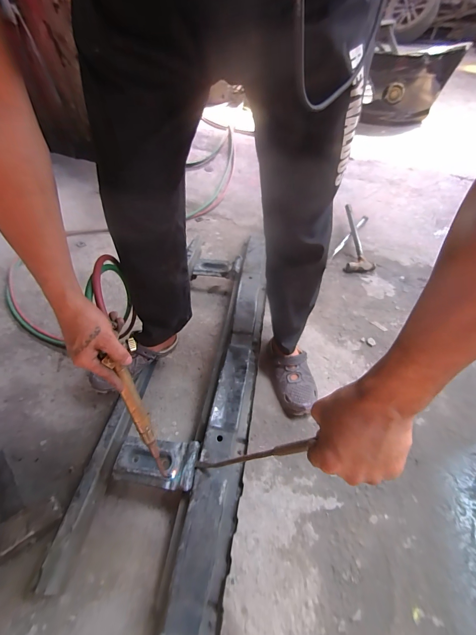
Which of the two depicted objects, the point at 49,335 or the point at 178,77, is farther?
the point at 49,335

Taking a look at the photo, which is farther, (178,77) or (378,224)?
(378,224)

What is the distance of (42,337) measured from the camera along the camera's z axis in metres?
0.948

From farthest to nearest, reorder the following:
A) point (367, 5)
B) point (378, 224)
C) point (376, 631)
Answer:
point (378, 224) > point (376, 631) > point (367, 5)

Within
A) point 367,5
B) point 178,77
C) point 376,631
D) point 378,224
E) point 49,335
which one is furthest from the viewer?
point 378,224

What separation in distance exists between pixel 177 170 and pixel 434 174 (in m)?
1.476

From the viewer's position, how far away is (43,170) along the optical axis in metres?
0.313

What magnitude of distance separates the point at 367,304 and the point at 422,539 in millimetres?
704

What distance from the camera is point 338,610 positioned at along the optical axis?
1.776 ft

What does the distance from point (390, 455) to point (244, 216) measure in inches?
52.05

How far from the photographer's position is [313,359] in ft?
2.932

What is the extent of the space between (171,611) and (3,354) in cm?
85.7

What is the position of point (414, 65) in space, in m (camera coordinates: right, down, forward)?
(1.064, -1.520, 1.720)

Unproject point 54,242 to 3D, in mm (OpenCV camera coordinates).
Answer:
(-226, -92, 351)

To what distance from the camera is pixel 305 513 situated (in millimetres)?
641

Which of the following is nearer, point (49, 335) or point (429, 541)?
point (429, 541)

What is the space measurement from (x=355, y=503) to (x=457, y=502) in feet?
0.765

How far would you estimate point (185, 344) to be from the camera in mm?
952

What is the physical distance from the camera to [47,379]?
85.3 centimetres

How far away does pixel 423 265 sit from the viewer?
122.1 cm

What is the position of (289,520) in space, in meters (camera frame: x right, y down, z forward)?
(0.114, 0.450, 0.633)

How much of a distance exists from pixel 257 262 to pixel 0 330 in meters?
0.922

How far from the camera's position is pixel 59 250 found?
36.0 cm
